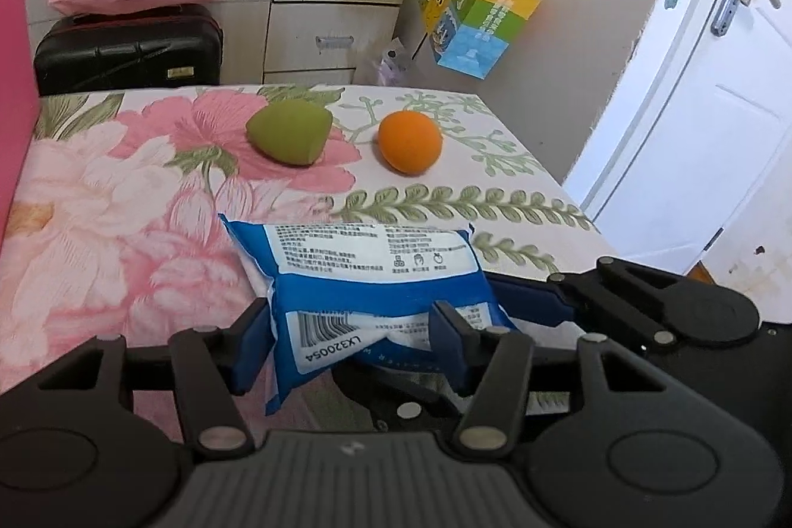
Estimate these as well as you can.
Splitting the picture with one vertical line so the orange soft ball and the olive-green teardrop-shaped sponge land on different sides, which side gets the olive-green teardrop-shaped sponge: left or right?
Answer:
Left
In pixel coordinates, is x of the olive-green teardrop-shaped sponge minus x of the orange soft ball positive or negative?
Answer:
Negative
